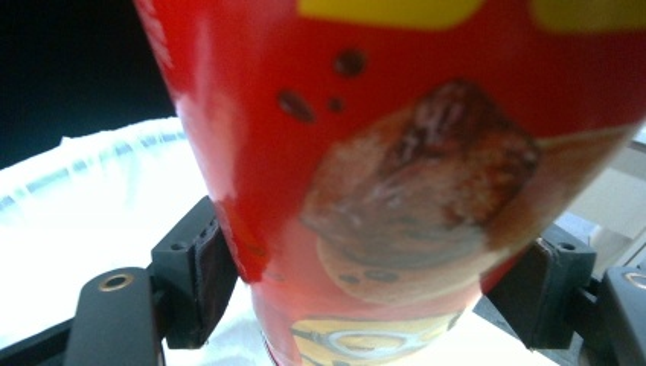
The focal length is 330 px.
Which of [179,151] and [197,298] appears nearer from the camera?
[197,298]

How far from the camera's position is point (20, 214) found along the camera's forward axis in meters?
0.21

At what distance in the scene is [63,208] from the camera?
9.40 inches

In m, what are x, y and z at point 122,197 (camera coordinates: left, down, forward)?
(0.170, 0.013, 0.280)

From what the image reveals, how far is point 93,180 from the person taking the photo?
0.838 ft

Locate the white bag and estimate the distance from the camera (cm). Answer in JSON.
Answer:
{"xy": [92, 206], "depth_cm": 26.0}

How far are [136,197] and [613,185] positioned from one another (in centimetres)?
154.4

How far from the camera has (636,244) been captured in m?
1.22

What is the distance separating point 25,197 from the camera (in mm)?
211

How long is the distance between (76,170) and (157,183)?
0.07 metres

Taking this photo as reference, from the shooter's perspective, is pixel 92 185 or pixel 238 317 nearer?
pixel 238 317

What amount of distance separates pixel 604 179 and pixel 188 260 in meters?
1.58

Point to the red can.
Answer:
(396, 182)

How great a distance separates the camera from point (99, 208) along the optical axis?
0.874 ft

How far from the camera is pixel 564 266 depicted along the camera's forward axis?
0.215 ft

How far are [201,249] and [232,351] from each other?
0.353 ft

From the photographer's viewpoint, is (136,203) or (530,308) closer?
(530,308)

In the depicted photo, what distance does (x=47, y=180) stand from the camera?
0.22 metres

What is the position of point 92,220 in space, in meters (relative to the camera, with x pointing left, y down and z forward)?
(0.184, 0.030, 0.263)
